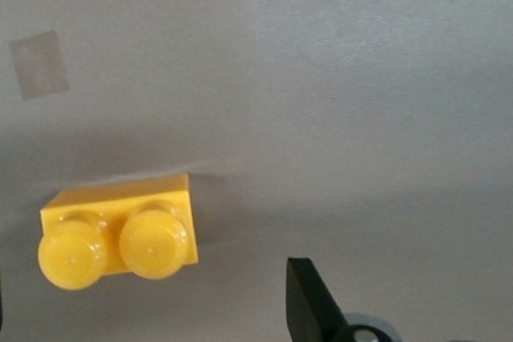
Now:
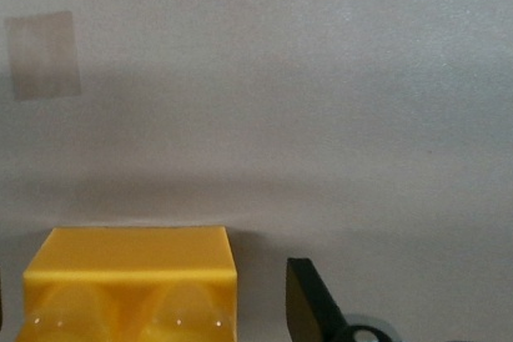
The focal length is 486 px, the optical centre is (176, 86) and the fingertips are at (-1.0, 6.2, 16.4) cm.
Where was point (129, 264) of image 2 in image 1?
[114, 198]
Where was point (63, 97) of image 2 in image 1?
[57, 93]
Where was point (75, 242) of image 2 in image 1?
[77, 193]
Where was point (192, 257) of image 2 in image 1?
[159, 189]
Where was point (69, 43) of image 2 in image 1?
[57, 53]
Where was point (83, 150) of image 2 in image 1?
[76, 129]
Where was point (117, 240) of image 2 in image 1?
[107, 188]
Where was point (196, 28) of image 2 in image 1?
[147, 30]
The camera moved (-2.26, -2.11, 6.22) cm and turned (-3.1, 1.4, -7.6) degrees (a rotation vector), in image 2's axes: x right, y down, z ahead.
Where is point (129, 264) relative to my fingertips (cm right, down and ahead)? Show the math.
Match in image 1: (114, 198)
Lens distortion: small
Without the rotation = (114, 198) rotated by (3.1, -1.4, 7.6) degrees = (90, 161)
Parallax in y = 161 − 264 = -103 px
Pixels from centre = 161 − 86 = 75 px
Depth = (focal length × move down − pixels from centre × move ahead) ÷ parallax = (486 × (-2.11) − 75 × 6.22) ÷ (-103) = (-1025.46 − 466.5) ÷ (-103) = -1491.96 ÷ (-103) = 14.5 cm
Right of the camera = (x − centre x) × depth ÷ focal length = (129 − 176) × 14.5 ÷ 486 = -1.4 cm
Down from the camera = (y − centre y) × depth ÷ focal length = (264 − 86) × 14.5 ÷ 486 = 5.3 cm
From the fingertips = (right, down, depth) − fingertips = (-1.4, 5.3, 14.5) − (-1.0, 6.2, 16.4) = (-0.4, -0.9, -1.9) cm
Between the fingers? yes
